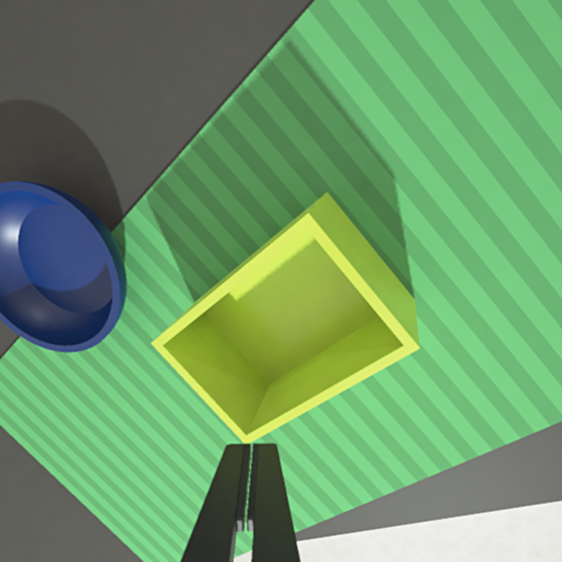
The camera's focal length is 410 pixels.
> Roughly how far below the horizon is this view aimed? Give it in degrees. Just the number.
64
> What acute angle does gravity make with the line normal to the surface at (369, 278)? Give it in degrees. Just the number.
89
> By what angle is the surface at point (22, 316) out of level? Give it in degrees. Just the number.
70
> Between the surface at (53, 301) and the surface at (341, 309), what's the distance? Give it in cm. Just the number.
18.6
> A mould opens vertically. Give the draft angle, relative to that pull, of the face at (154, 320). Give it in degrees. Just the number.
90
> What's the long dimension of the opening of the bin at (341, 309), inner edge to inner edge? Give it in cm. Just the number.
9.6
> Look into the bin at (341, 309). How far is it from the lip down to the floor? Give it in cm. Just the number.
4.5
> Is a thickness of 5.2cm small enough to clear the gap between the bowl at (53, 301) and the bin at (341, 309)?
No.
